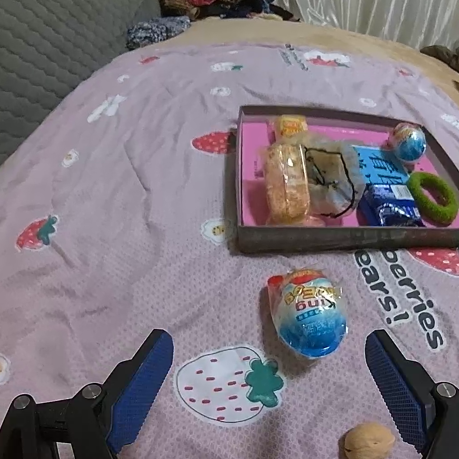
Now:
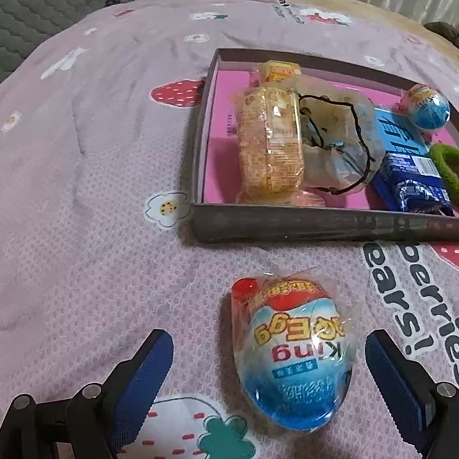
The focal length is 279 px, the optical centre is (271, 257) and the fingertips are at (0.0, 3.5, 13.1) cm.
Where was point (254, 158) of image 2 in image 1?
[277, 196]
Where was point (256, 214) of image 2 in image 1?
[279, 233]
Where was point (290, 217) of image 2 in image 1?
[302, 234]
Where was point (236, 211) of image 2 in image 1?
[266, 231]
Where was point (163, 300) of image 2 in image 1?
[221, 287]
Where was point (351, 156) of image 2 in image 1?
[342, 191]
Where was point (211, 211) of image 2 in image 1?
[249, 231]
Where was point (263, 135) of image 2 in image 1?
[282, 180]
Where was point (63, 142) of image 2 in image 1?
[125, 179]
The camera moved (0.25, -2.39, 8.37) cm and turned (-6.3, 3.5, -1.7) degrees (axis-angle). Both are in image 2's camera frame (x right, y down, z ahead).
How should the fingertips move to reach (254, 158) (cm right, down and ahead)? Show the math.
In image 1: (277, 196)
Lens distortion: small
Corrected for the turn = (277, 196) rotated by (6.3, -3.5, 1.7) degrees = (262, 163)
Disparity in x = 262 - 254 = 8 px, too small to triangulate
Depth by eye ≈ 15.9 cm
Right of the camera ≈ -1.1 cm
Down from the camera ≈ -5.9 cm
Offset = (right, down, depth) - fingertips = (-1.1, -5.9, 15.9) - (0.0, 3.5, 13.1) = (-1.1, -9.4, 2.8) cm
Between the fingers? no
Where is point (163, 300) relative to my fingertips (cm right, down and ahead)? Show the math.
In image 1: (221, 287)
Lens distortion: small
Corrected for the turn = (221, 287) rotated by (6.3, -3.5, 1.7) degrees = (203, 255)
Disparity in y = 255 - 300 = -45 px
Pixels from centre = 255 - 257 = -2 px
Depth = (focal length * move down - pixels from centre * move ahead) / disparity = (279 * (-2.39) - (-2) * 8.37) / (-45) = (-666.81 - (-16.74)) / (-45) = -650.07 / (-45) = 14.4 cm
Right of the camera ≈ -6.0 cm
Down from the camera ≈ 2.4 cm
Offset = (right, down, depth) - fingertips = (-6.0, 2.4, 14.4) - (0.0, 3.5, 13.1) = (-6.0, -1.1, 1.3) cm
Between the fingers? no
